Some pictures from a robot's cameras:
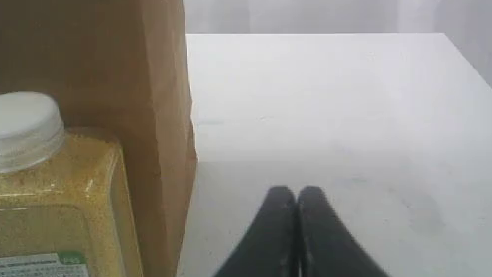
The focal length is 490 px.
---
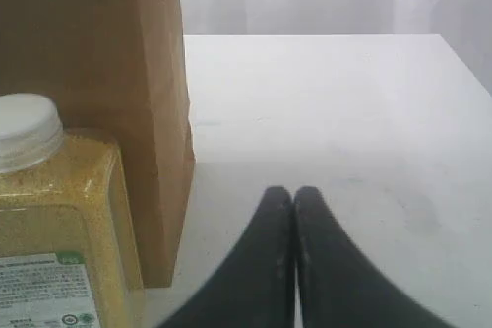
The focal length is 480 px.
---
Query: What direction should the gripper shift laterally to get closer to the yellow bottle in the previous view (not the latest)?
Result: Left.
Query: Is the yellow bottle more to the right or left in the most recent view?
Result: Left.
